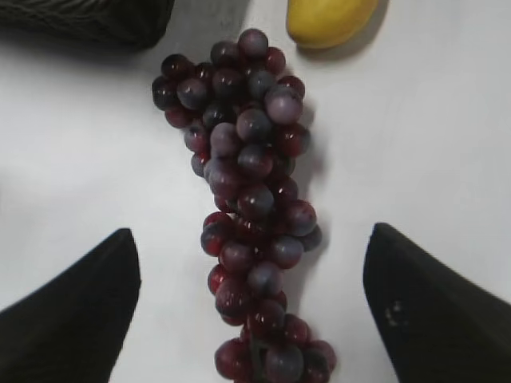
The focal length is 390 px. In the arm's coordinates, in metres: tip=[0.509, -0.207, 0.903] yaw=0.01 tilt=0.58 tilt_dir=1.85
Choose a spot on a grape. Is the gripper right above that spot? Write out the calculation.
Grape: at (247, 200)
Where the gripper would land: (278, 246)
Offset right in the picture ≈ -0.014 m
Offset up in the picture ≈ 0.023 m
Picture right, in the arm's axes = (cos(yaw), sin(yaw)) = (cos(0.01), sin(0.01)) = (1.000, 0.010)
Picture up, in the arm's axes = (-sin(yaw), cos(yaw)) = (-0.010, 1.000)
Move = offset right × picture right + offset up × picture up = -0.014 × (1.000, 0.010) + 0.023 × (-0.010, 1.000) = (-0.014, 0.023) m
Goal = tip + move = (0.509, -0.207) + (-0.014, 0.023) = (0.495, -0.184) m
Length of the move = √((-0.014)² + 0.023²) = 0.027 m
Lined up (within 0.02 m)? 0.027 ≥ 0.02, so no
